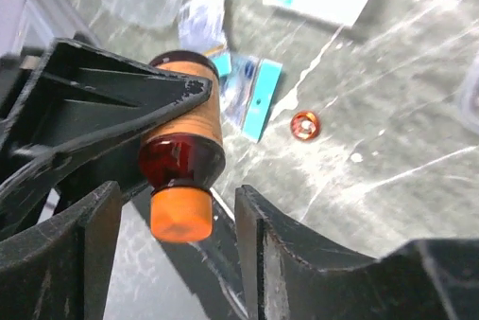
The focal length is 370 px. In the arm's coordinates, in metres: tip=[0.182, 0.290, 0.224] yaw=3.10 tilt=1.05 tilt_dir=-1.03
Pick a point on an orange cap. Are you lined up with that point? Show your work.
Orange cap: pixel (181, 210)
Spot straight below the gripper: (367, 151)
Offset right in the picture ≈ -0.009 m
Offset up in the picture ≈ -0.013 m
Picture right, in the arm's axes = (cos(yaw), sin(yaw)) = (cos(3.10), sin(3.10)) = (-0.999, 0.042)
Picture up, in the arm's axes = (-sin(yaw), cos(yaw)) = (-0.042, -0.999)
Move = offset right * picture right + offset up * picture up = -0.009 * (-0.999, 0.042) + (-0.013) * (-0.042, -0.999) = (0.010, 0.013) m
Goal = tip + move = (0.182, 0.290) + (0.010, 0.013) = (0.192, 0.303) m
Length of the move = sqrt(0.010^2 + 0.013^2) = 0.016 m
Lined up (within 0.02 m)? 0.016 < 0.02, so yes
